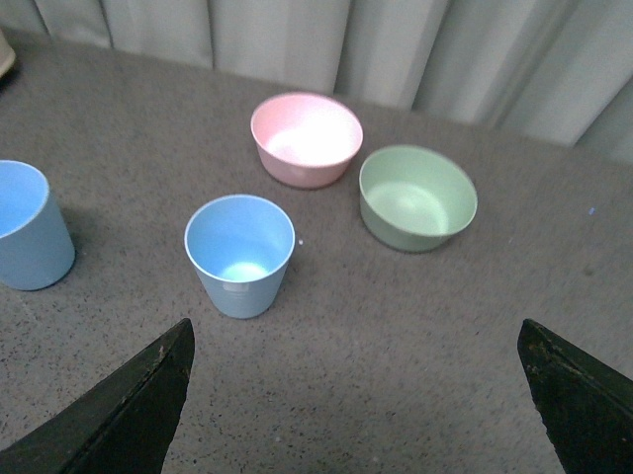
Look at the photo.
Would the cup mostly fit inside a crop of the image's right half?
no
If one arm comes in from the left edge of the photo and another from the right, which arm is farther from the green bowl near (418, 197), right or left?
left
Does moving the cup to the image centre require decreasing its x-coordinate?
no
